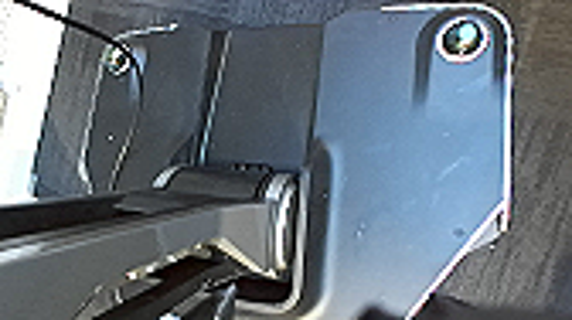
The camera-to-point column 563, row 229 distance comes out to 566 mm.
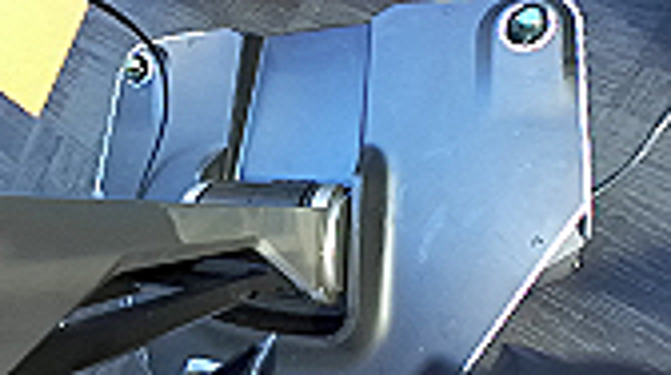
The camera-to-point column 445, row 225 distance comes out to 386 mm.
